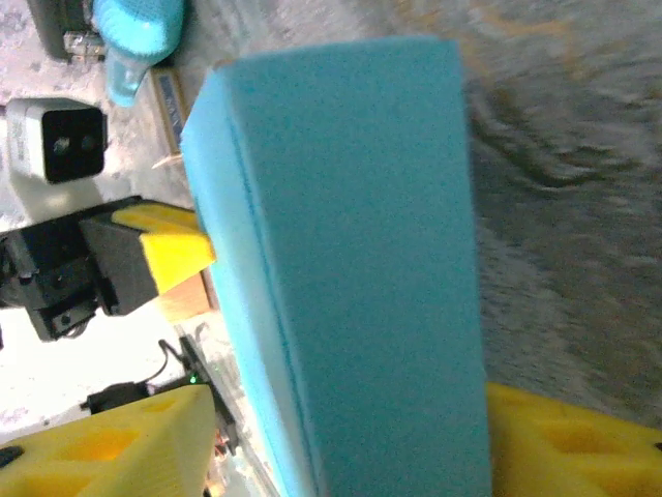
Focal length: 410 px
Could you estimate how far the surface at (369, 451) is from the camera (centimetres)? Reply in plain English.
6.2 cm from the camera.
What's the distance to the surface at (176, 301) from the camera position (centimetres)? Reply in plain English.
37.7 cm or so.
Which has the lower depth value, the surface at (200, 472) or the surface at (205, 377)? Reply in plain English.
The surface at (200, 472) is in front.
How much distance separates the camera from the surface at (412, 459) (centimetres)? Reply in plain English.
6.4 cm, roughly.
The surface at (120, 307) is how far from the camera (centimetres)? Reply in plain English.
Roughly 23.6 cm.
